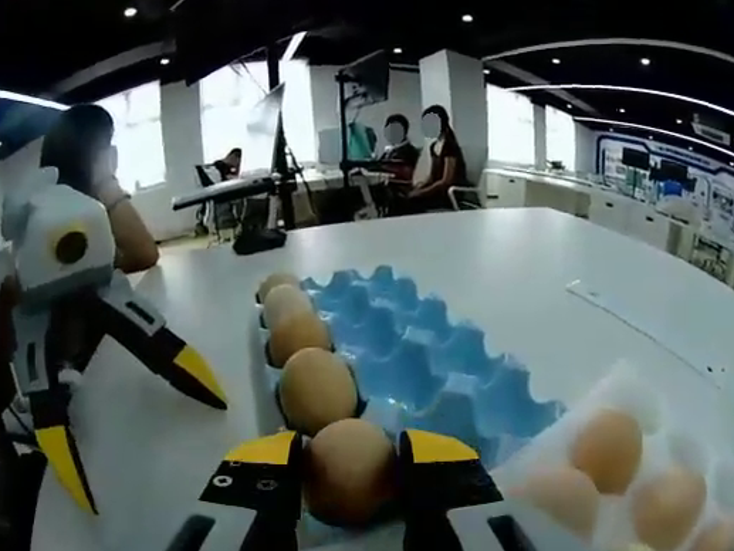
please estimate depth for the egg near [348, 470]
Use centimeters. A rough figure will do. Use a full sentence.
The camera is separated from the egg near [348, 470] by 9 cm.
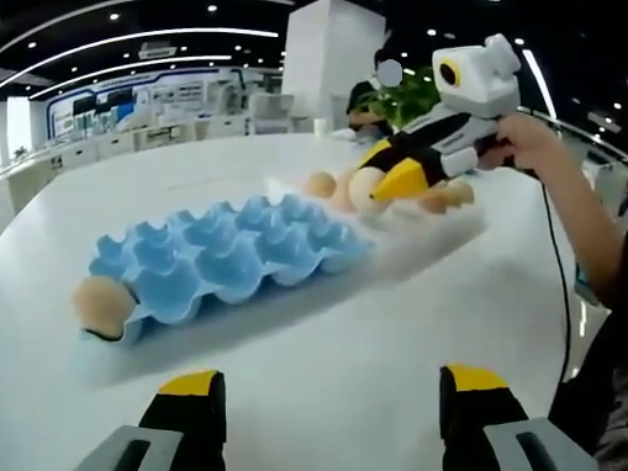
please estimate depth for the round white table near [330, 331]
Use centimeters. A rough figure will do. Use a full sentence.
The camera is separated from the round white table near [330, 331] by 17 cm.
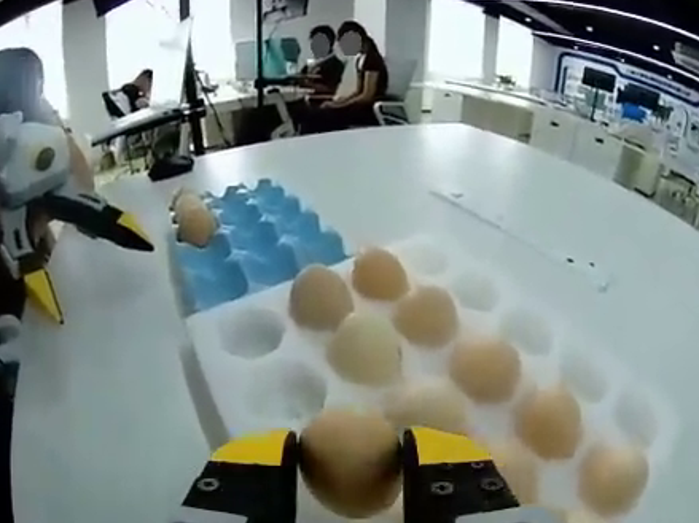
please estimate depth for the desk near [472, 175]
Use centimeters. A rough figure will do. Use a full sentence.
The camera is separated from the desk near [472, 175] by 58 cm.
